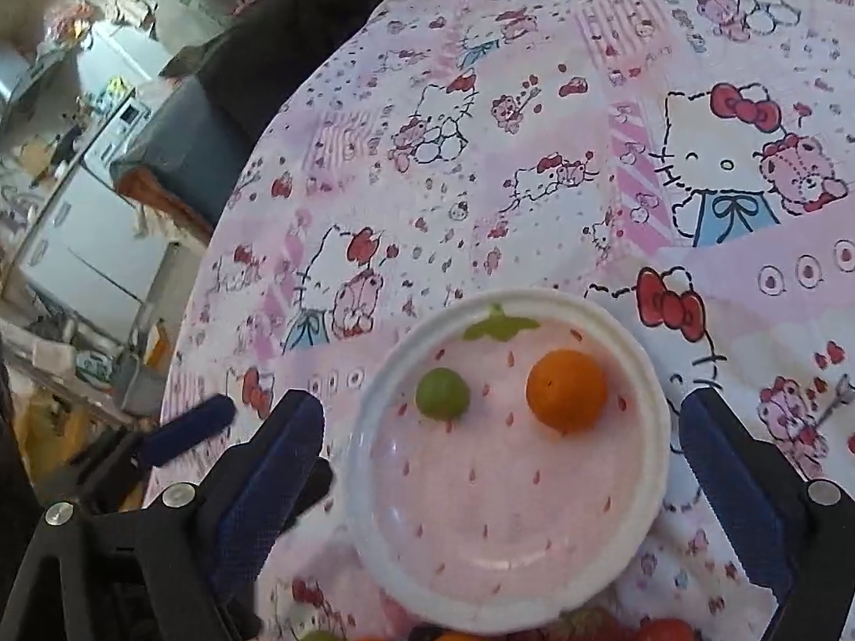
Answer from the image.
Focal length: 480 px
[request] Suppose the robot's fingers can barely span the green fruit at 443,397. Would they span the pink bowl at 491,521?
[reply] no
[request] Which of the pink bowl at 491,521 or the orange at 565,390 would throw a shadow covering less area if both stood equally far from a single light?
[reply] the orange
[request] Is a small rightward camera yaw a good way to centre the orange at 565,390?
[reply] yes
